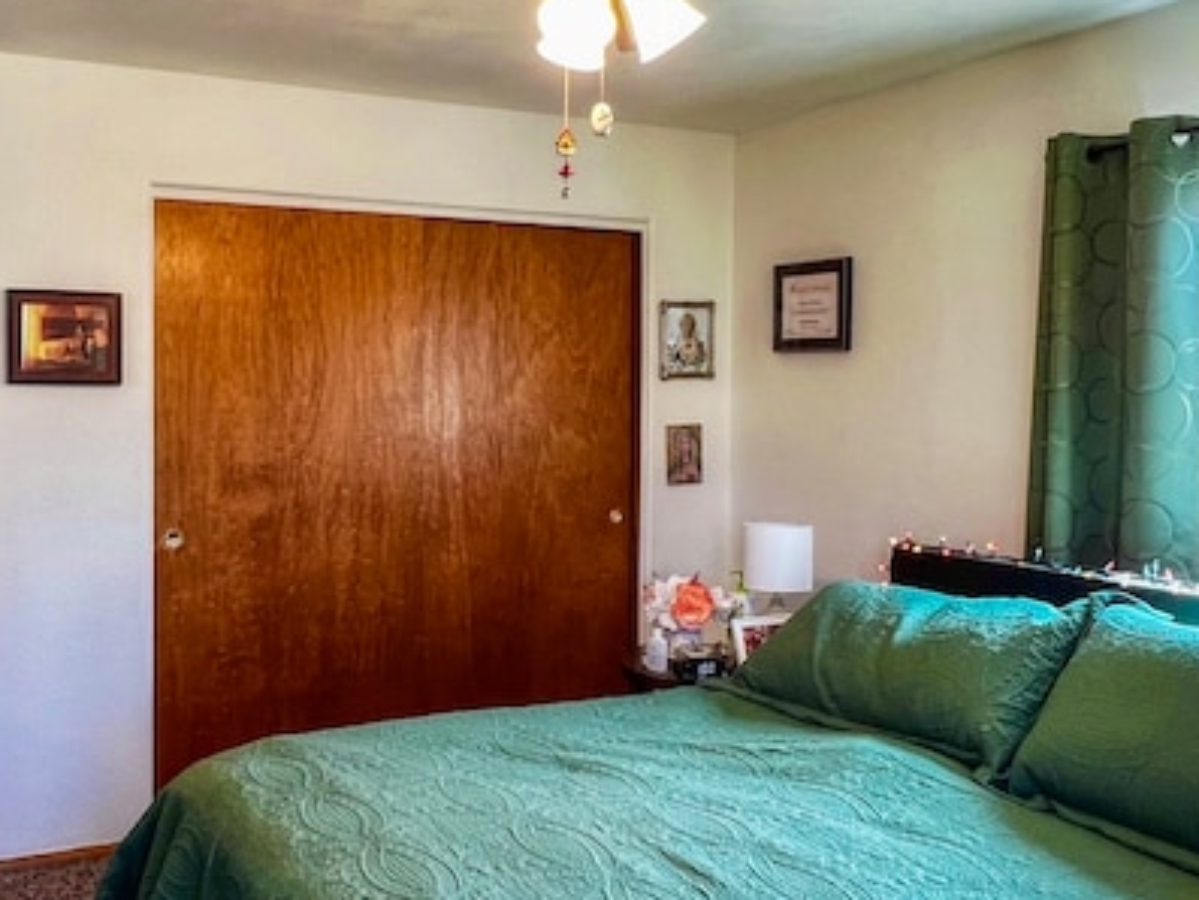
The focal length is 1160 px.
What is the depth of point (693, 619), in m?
3.287
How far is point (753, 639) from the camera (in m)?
3.225
